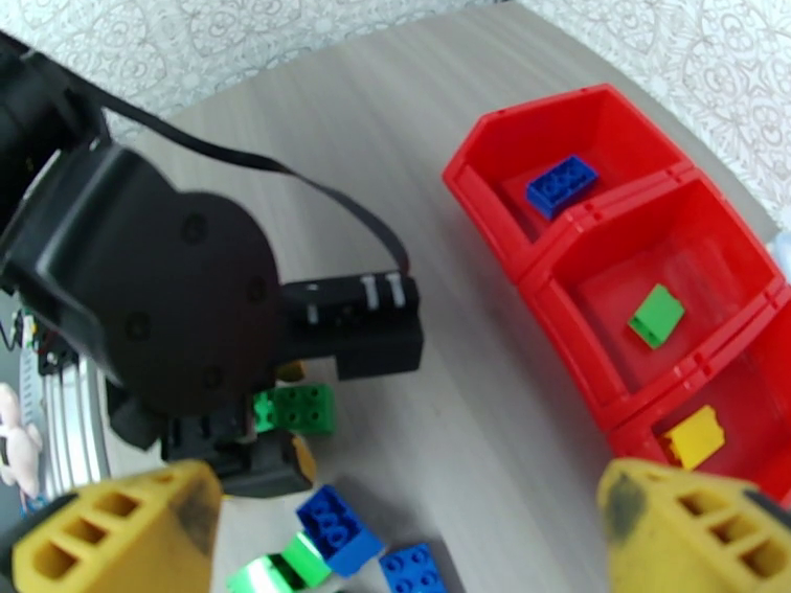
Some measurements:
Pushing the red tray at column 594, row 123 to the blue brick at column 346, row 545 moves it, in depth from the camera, closer
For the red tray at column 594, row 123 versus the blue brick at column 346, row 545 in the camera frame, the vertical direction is up.
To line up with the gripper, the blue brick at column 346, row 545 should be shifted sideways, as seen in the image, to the right.
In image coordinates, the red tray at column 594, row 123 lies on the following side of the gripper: right.
